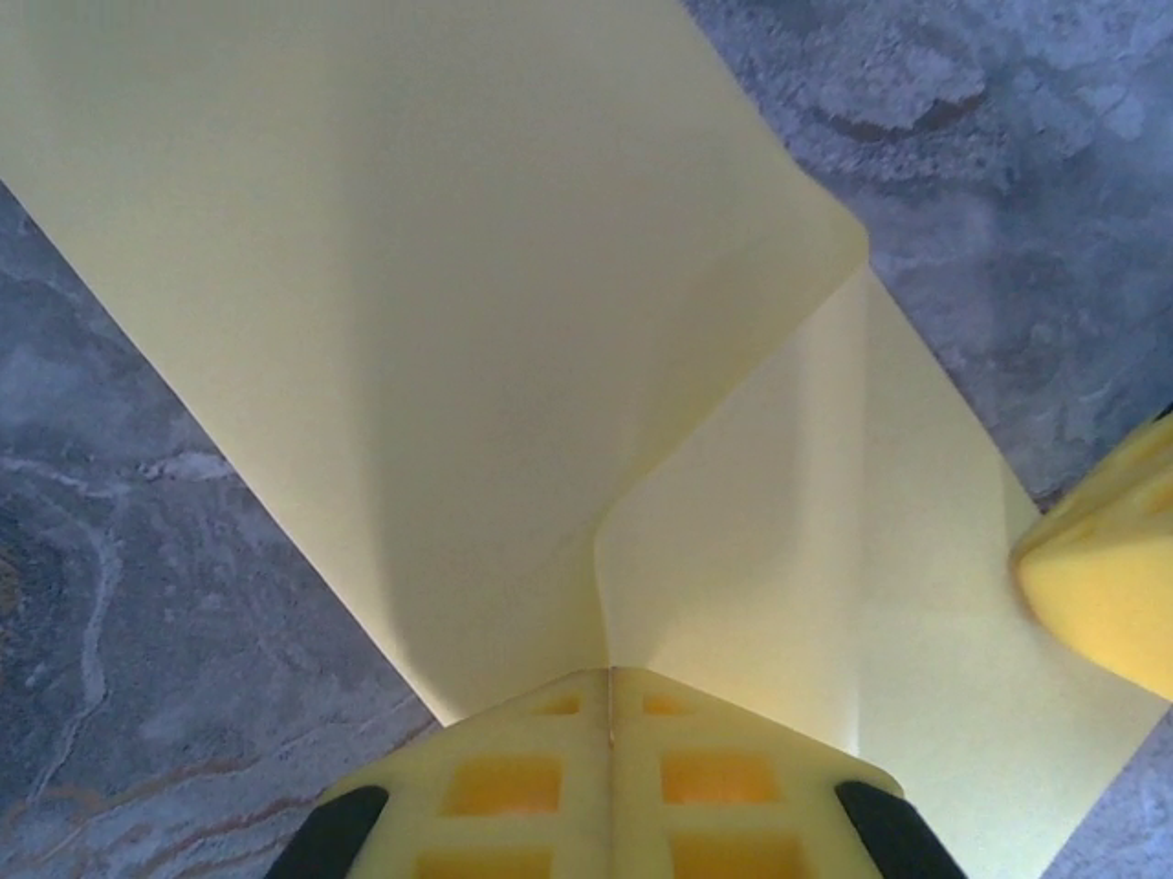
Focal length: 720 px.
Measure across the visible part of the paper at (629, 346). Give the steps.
Real size ≈ 9.9 cm
Endpoints: (331, 587), (822, 192)
Apparent size = √((822 - 331)² + (587 - 192)²) = 630 px
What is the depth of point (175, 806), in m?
0.09
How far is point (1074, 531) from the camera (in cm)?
11.2
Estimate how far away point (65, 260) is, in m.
0.09
